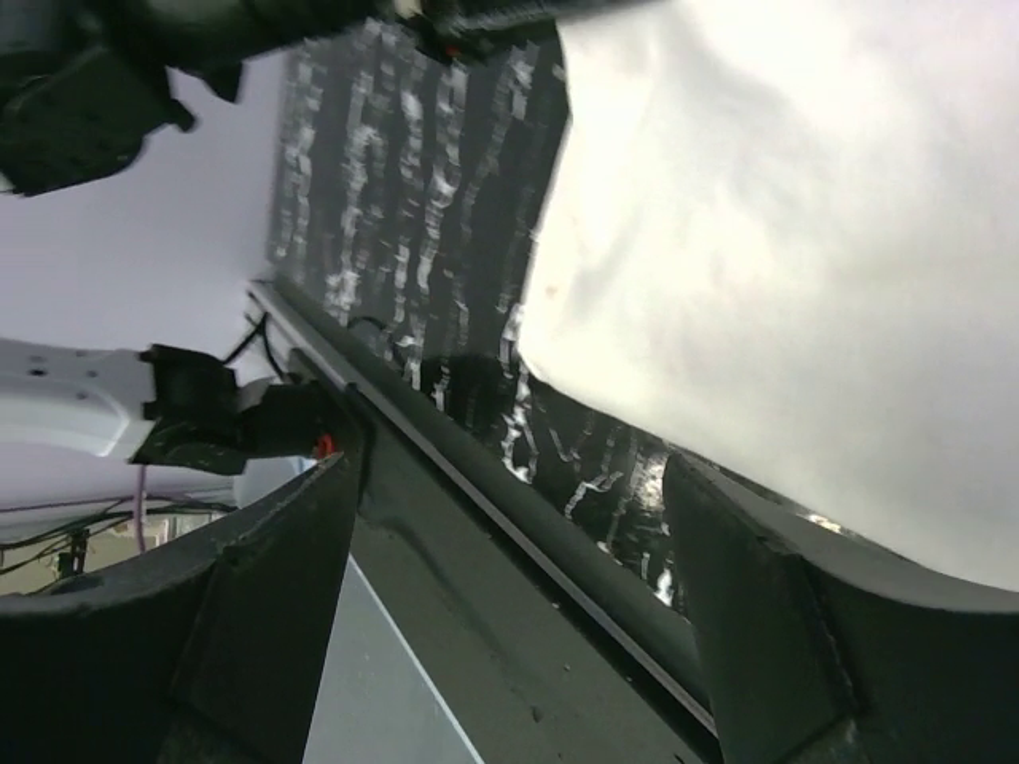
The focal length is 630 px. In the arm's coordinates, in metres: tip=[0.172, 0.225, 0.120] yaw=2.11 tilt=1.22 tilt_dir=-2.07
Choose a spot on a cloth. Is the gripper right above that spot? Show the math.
Cloth: pixel (773, 282)
Where the gripper would land: (761, 456)
Gap right in the picture ≈ 0.009 m
Gap up in the picture ≈ 0.058 m
Picture right, in the arm's axes = (cos(yaw), sin(yaw)) = (cos(2.11), sin(2.11)) = (-0.513, 0.858)
Picture up, in the arm's axes = (-sin(yaw), cos(yaw)) = (-0.858, -0.513)
Move = gap right × picture right + gap up × picture up = 0.009 × (-0.513, 0.858) + 0.058 × (-0.858, -0.513) = (-0.054, -0.022) m
Target = tip + move = (0.172, 0.225) + (-0.054, -0.022) = (0.118, 0.203) m
Length of the move = √((-0.054)² + (-0.022)²) = 0.058 m
Lined up (within 0.02 m)? 0.058 ≥ 0.02, so no
